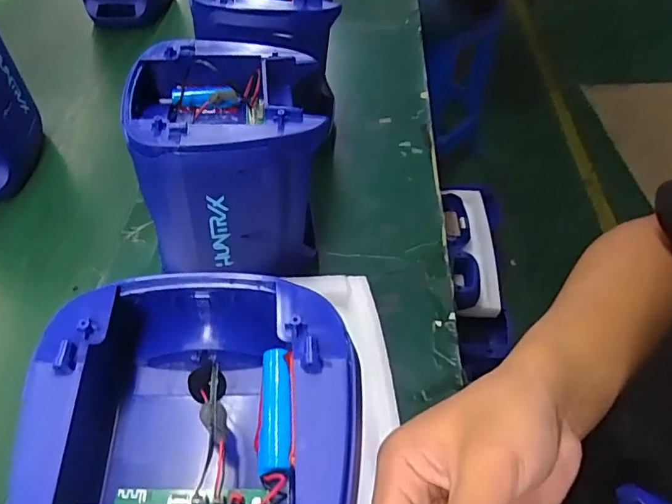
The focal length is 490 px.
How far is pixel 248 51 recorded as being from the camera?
18.71 inches

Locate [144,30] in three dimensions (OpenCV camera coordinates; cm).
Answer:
(-38.7, -44.6, 94.5)

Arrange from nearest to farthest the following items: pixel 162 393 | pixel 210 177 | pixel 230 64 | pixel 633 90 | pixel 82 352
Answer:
pixel 82 352
pixel 162 393
pixel 210 177
pixel 230 64
pixel 633 90

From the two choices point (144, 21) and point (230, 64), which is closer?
point (230, 64)

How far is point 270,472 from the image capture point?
0.818 feet

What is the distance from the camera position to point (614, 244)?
1.378ft

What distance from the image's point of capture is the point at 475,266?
1.101 metres

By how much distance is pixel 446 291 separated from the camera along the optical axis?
1.865 feet

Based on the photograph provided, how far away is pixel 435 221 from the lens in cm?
63.3

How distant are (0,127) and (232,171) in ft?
1.344

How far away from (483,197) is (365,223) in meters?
0.857

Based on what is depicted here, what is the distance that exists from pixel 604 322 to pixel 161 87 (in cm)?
43.3

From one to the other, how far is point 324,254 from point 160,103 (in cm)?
25.2

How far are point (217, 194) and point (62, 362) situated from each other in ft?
0.697

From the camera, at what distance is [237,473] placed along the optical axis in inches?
11.02

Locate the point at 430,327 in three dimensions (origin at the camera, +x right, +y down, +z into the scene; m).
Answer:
(0.096, 0.080, 0.535)

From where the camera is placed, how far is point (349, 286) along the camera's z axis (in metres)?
0.513

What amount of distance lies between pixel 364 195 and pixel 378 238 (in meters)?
0.070

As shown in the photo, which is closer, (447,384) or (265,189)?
(265,189)

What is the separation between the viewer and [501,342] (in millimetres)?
1108

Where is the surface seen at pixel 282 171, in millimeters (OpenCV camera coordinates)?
(-49, -71, 433)

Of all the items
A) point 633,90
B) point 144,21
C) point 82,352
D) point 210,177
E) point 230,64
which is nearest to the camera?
point 82,352

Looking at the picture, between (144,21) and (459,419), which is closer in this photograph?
(459,419)
